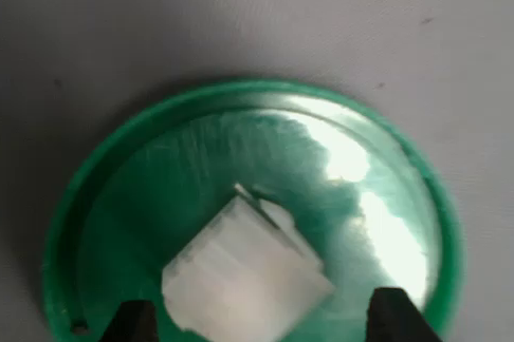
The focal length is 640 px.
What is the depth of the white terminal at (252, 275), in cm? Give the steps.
Real size ≈ 3.2 cm
Edge pixels: (201, 336), (294, 227)
Size in the image = √((294 - 201)² + (336 - 227)²) = 143 px
Depth = focal length · real size / size in the image = 640 · 3.2 / 143 = 14.3 cm
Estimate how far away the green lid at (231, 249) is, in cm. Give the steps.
Real size ≈ 9.0 cm
Edge pixels: (46, 249), (460, 249)
Size in the image = 460 - 46 = 414 px
Depth = focal length · real size / size in the image = 640 · 9.0 / 414 = 13.9 cm
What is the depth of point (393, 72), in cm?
13.2
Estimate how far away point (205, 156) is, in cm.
13.3
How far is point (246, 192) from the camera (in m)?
0.136
